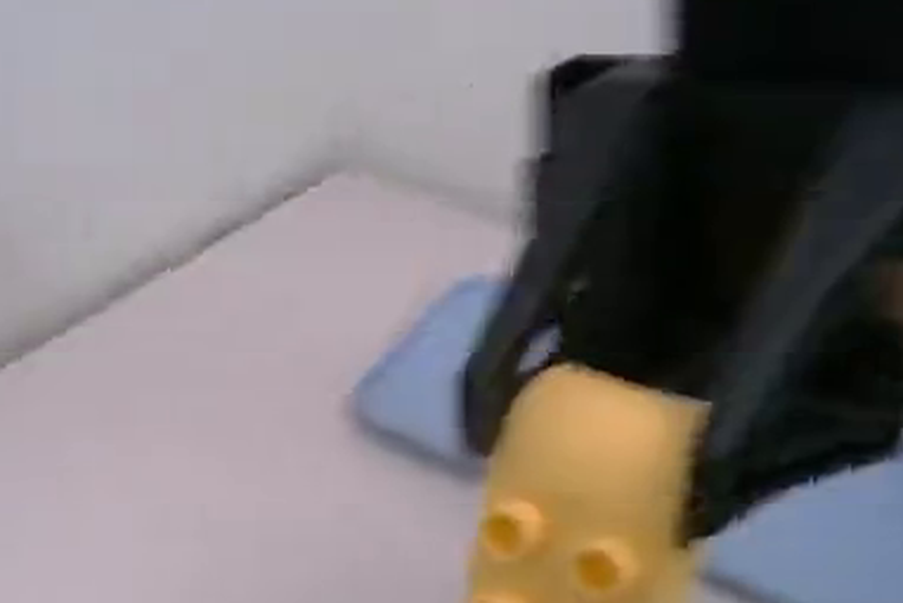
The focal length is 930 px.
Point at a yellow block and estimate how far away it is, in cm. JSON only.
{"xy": [582, 575], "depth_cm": 13.1}
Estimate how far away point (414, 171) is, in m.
0.923
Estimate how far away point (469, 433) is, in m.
0.142
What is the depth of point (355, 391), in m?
0.608
